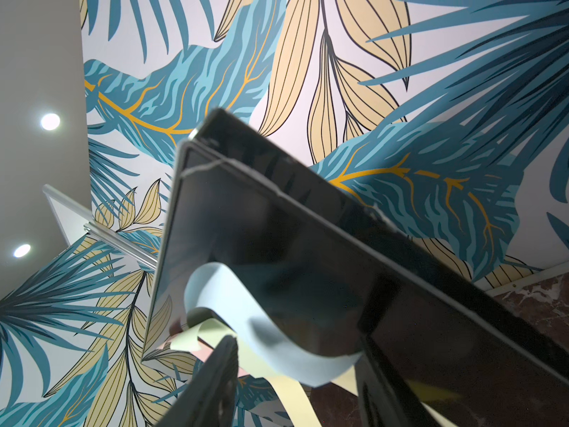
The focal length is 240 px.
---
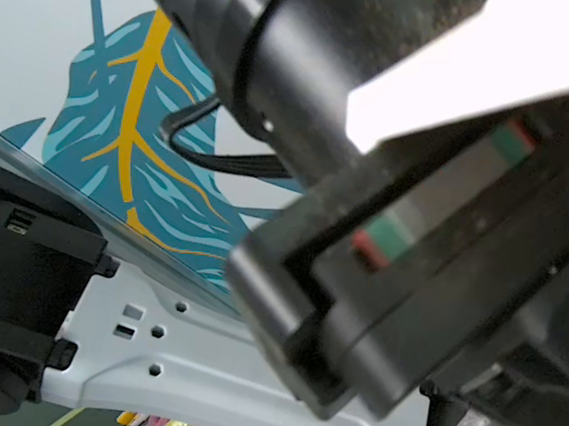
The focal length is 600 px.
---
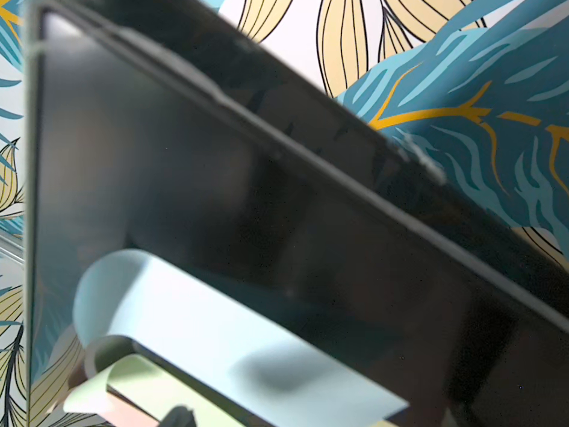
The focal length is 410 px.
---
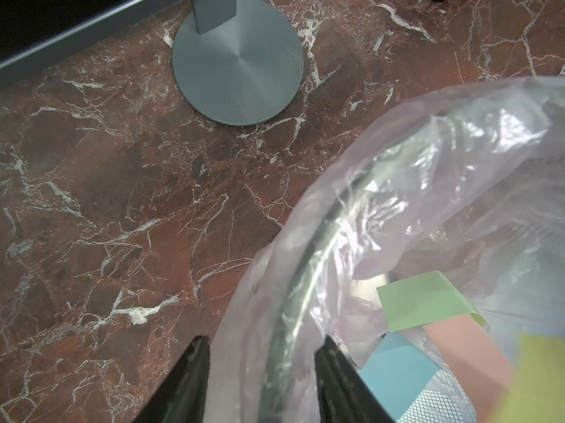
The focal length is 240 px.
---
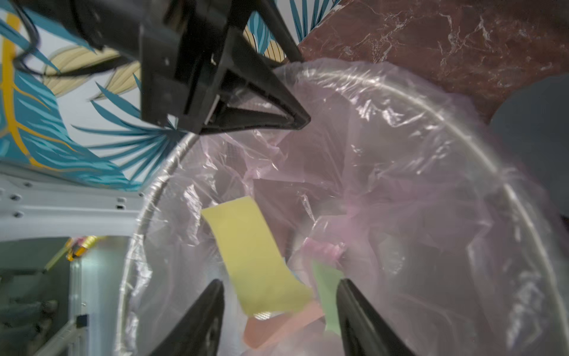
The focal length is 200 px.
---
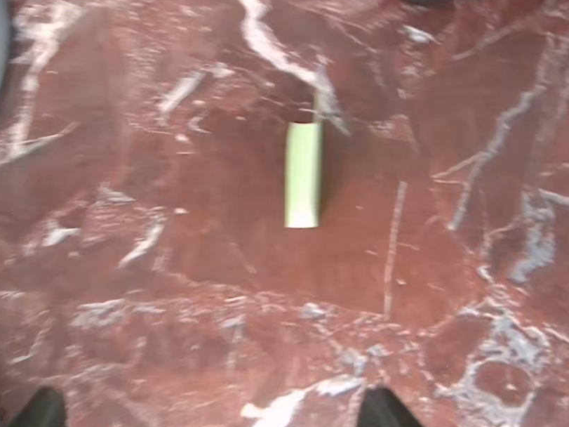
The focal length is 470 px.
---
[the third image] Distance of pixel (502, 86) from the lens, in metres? 0.380 m.
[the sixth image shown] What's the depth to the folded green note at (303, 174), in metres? 0.232 m.
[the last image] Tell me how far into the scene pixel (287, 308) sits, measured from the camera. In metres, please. 0.248 m.
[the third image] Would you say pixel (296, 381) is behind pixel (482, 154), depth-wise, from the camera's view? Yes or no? No.
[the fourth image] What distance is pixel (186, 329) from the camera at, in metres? 0.310 m.
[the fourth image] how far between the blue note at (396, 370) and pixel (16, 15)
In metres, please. 0.397 m.
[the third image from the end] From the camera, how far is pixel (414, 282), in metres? 0.234 m.
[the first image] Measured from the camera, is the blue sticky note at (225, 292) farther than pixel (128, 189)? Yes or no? No.
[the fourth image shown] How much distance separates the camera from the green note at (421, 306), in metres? 0.211 m.
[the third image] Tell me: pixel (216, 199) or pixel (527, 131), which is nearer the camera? Pixel (216, 199).
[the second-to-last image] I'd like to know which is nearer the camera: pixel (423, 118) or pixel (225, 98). Pixel (423, 118).
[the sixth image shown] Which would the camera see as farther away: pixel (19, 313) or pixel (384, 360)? Pixel (19, 313).
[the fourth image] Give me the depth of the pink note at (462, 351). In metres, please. 0.198 m.
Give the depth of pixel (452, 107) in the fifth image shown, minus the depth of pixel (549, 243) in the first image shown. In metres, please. -0.317 m.
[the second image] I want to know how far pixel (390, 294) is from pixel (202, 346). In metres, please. 0.268 m.
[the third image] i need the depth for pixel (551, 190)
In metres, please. 0.430 m.
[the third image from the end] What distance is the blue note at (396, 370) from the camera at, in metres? 0.250 m.
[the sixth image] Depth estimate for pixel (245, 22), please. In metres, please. 0.268 m.
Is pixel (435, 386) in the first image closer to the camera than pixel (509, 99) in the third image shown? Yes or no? Yes.
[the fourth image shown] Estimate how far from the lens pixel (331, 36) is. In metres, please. 0.395 m.
